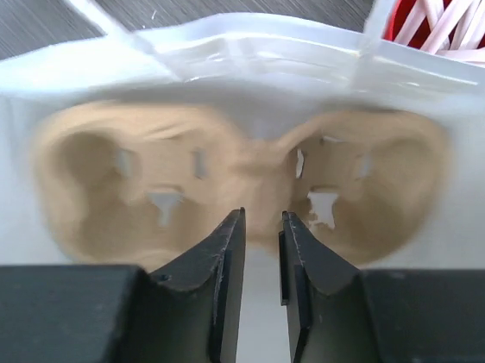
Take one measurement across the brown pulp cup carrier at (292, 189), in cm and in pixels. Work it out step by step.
Real span ≈ 18.7 cm
Edge pixels: (35, 184), (439, 193)
Span in the image = √((439 − 35)² + (193 − 184)²) = 404 px
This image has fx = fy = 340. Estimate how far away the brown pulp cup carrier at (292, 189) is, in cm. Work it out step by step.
Depth = focal length × real span ÷ span in the image = 340 × 18.7 ÷ 404 = 15.7 cm
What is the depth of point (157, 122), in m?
0.14
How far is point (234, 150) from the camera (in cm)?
14.3
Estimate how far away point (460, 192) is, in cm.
15.9
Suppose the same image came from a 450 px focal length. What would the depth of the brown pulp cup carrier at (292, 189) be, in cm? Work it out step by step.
Depth = focal length × real span ÷ span in the image = 450 × 18.7 ÷ 404 = 20.8 cm
